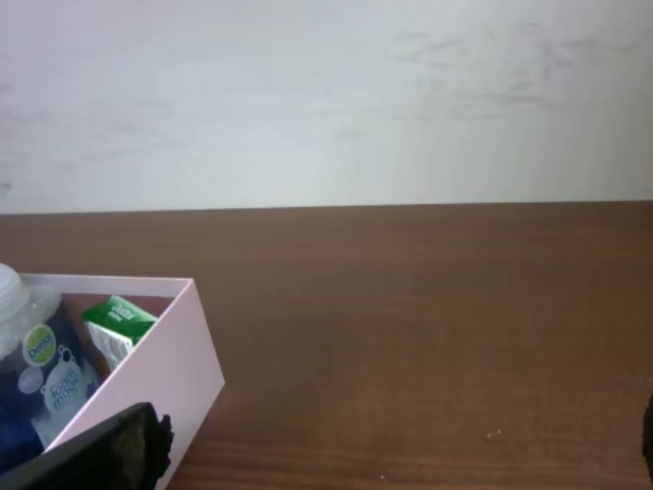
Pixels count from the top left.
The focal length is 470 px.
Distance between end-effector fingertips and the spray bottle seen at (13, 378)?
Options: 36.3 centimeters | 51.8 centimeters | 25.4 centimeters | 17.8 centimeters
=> 25.4 centimeters
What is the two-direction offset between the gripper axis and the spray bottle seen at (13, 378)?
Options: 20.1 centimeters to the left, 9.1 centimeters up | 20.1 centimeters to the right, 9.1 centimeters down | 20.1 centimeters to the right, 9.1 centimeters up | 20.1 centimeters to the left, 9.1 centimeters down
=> 20.1 centimeters to the left, 9.1 centimeters down
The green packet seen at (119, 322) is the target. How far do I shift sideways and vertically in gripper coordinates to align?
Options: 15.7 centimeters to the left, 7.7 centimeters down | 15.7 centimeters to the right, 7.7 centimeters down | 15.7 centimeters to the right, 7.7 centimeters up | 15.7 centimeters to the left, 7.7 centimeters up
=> 15.7 centimeters to the left, 7.7 centimeters down
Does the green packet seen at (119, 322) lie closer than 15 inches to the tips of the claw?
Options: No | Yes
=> Yes
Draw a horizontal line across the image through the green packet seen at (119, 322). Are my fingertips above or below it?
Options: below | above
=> below
